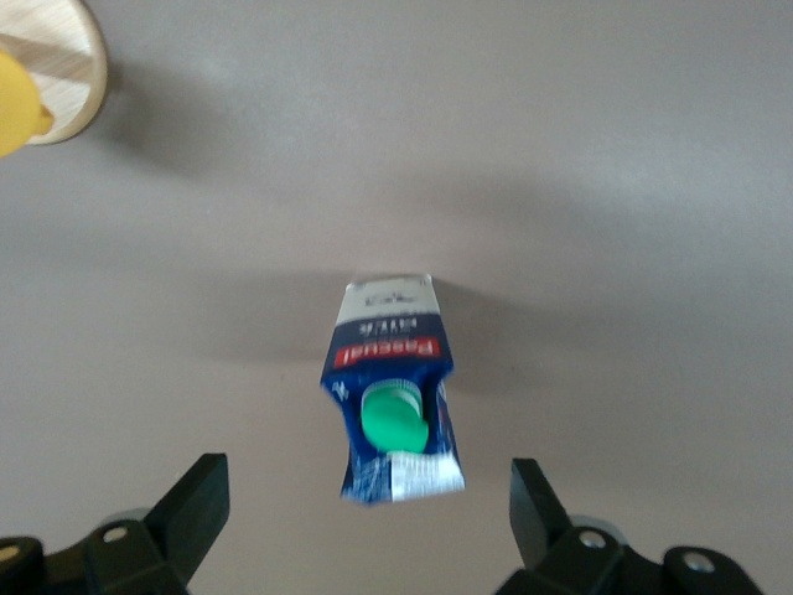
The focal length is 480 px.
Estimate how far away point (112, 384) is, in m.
0.441
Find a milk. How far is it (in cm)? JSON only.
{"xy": [393, 391], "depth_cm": 23.0}
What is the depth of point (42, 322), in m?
0.422
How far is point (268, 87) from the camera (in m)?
0.374
